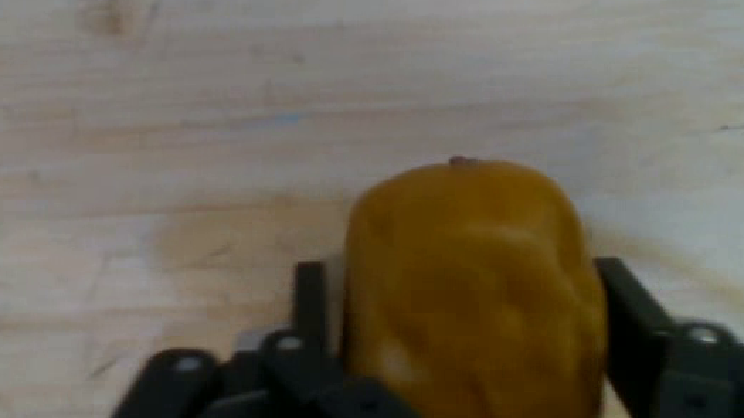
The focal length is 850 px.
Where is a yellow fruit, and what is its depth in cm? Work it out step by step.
Location: (475, 296)
Opposite edges: (346, 296), (604, 296)
Span in the image = 604 − 346 = 258 px
True span ≈ 4.8 cm
Depth = focal length × true span / span in the image = 850 × 4.8 / 258 = 15.8 cm
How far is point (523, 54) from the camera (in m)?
0.233
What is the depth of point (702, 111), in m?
0.228
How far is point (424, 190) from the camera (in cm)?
17.0
